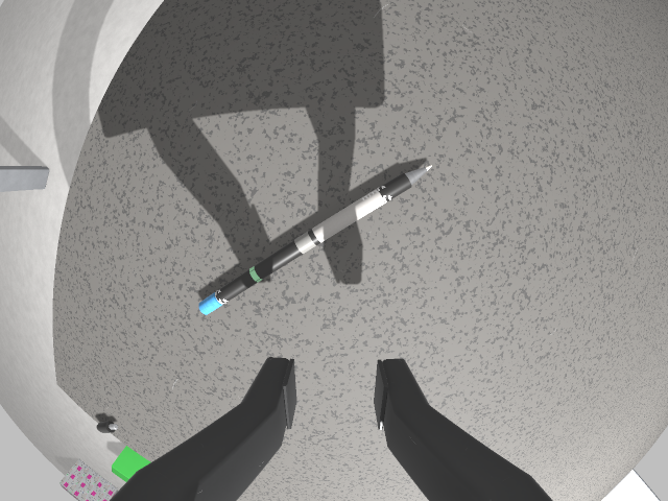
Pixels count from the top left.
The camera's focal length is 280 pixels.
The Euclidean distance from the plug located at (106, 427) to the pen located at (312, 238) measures 25.8 centimeters.
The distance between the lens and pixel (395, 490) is 16.8 centimeters.
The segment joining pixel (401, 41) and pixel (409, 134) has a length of 5.2 centimeters.
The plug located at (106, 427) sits 15.3 centimeters from the camera.
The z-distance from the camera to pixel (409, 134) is 11.9 centimeters.
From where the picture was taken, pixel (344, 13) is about 10.6 centimeters away.
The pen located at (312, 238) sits 12.1 centimeters from the camera.
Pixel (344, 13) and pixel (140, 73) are 12.1 centimeters apart.
